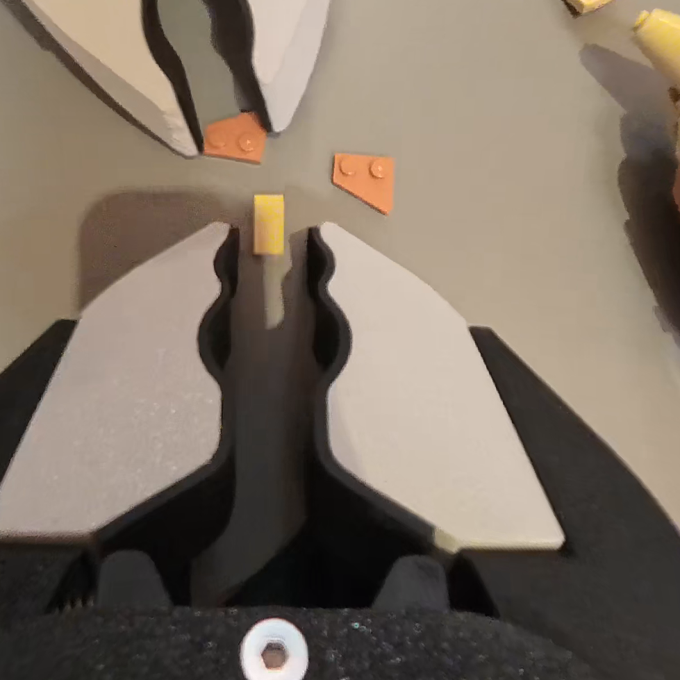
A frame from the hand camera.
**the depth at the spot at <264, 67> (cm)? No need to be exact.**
approx. 12 cm

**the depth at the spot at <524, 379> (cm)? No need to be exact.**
approx. 9 cm

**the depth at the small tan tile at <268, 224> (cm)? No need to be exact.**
approx. 14 cm

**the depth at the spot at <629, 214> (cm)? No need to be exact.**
approx. 16 cm

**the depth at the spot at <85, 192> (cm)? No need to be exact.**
approx. 14 cm

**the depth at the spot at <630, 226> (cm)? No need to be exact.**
approx. 16 cm

